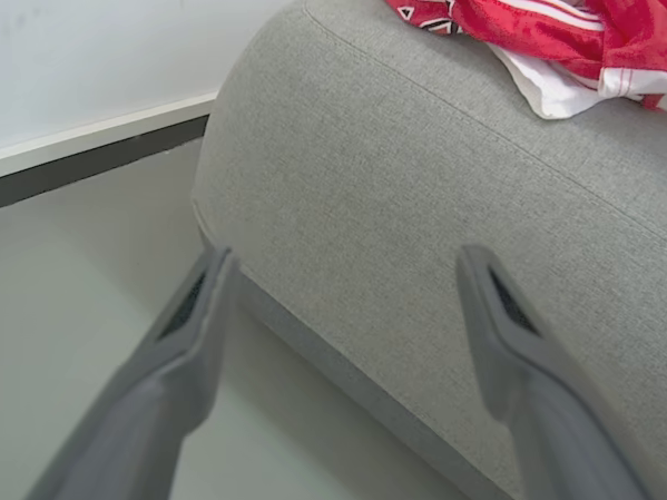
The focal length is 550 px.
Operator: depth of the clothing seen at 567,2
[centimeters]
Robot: That's 38.2 centimeters.
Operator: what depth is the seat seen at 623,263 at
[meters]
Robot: Estimated at 0.325 meters.
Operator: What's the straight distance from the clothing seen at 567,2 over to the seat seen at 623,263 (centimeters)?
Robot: Somewhere around 19.7 centimeters.
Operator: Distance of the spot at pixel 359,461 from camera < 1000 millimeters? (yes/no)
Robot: Yes.
